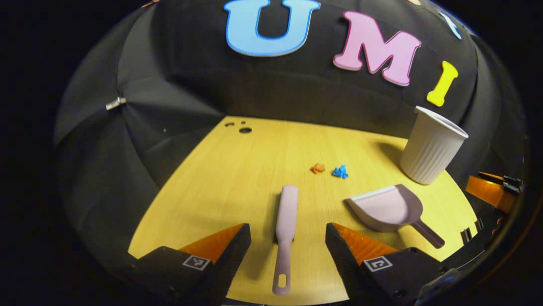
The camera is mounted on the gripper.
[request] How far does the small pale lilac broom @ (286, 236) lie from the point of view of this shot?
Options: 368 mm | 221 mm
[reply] 221 mm
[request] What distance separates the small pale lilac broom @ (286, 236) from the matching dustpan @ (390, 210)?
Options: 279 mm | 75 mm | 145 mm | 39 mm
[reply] 279 mm
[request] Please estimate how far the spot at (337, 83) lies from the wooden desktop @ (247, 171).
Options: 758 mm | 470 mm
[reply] 470 mm
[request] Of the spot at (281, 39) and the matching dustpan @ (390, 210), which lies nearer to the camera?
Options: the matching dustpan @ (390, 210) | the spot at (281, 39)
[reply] the matching dustpan @ (390, 210)
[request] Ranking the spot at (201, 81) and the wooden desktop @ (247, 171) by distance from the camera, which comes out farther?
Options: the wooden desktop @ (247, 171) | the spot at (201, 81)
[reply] the spot at (201, 81)
